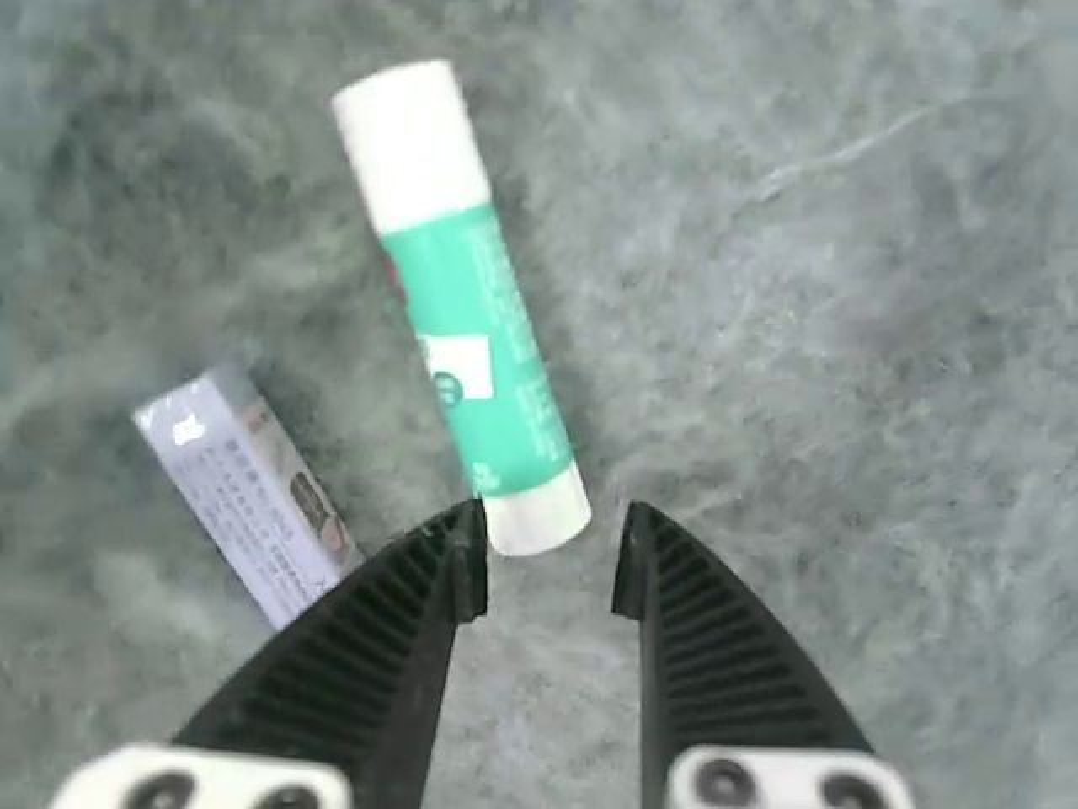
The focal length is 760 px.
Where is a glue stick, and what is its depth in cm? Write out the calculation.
Pixel: (474, 322)
Endpoints: (385, 70), (552, 549)
Apparent size = sqrt((552 - 385)^2 + (549 - 70)^2) = 507 px
Real size: about 8.5 cm
Distance = focal length * real size / apparent size = 760 * 8.5 / 507 = 12.7 cm
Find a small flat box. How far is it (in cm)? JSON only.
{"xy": [255, 489], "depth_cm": 13.2}
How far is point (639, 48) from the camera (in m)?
0.134
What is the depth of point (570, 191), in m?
0.139
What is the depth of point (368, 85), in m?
0.116
